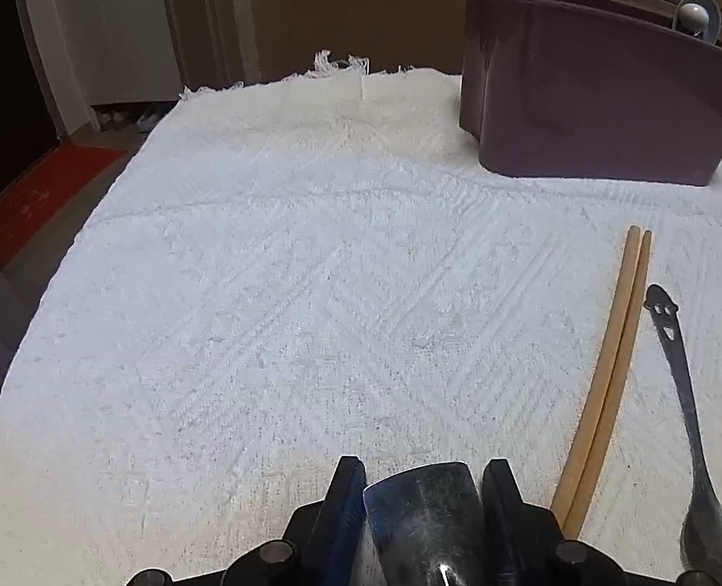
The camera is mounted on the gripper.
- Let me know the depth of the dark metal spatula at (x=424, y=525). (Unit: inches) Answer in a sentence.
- Seen from the camera, the dark metal spatula at (x=424, y=525) lies at a depth of 3.9 inches.
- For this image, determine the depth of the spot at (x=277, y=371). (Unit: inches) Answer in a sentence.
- Looking through the camera, the spot at (x=277, y=371) is about 6.1 inches away.
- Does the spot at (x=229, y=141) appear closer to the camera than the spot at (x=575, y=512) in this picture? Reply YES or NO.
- NO
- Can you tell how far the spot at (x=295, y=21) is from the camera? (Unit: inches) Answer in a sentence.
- Seen from the camera, the spot at (x=295, y=21) lies at a depth of 32.7 inches.
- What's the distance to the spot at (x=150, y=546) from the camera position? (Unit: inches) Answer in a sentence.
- From the viewpoint of this photo, the spot at (x=150, y=546) is 4.5 inches away.
